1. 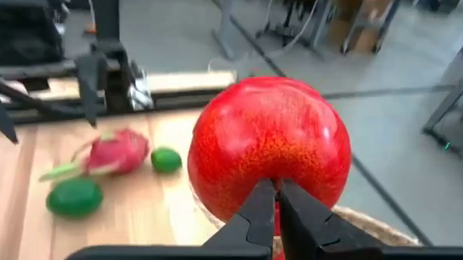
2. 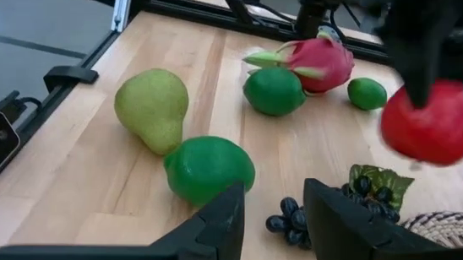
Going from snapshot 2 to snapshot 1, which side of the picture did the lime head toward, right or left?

left

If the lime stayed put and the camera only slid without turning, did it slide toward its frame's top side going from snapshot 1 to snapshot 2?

no

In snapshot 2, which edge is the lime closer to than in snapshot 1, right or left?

right

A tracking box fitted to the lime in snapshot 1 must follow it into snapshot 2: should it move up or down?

up

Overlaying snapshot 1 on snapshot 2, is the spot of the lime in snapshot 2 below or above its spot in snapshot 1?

above

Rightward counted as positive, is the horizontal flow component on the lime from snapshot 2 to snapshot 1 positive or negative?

negative

